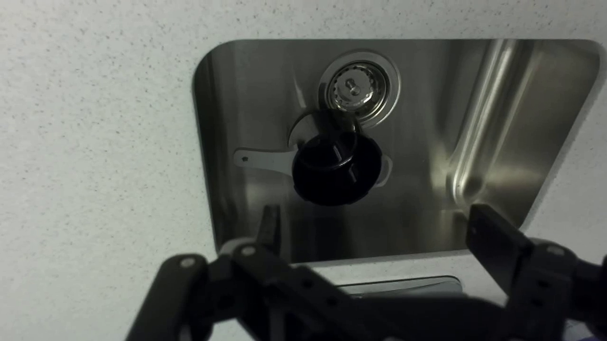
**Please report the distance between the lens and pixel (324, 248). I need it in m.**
0.466 metres.

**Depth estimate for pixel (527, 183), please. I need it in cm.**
43.9 centimetres.

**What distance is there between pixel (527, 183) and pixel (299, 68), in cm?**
32.4 centimetres.

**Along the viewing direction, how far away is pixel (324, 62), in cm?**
45.8 centimetres.

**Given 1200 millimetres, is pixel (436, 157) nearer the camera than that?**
Yes.

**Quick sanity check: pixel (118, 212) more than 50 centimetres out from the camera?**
No.

